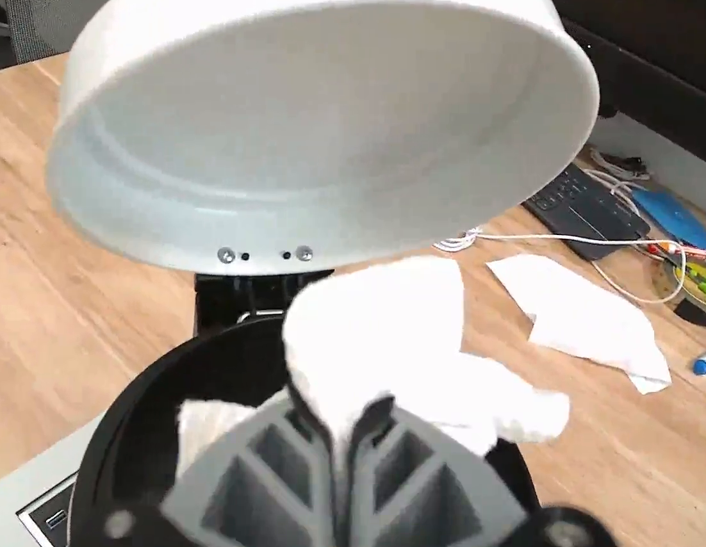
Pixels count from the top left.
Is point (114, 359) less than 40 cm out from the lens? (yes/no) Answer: No.
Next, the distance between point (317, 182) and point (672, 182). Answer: 85.3 cm.
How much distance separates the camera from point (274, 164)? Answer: 25.8 cm.
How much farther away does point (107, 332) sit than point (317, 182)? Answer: 24.7 cm.
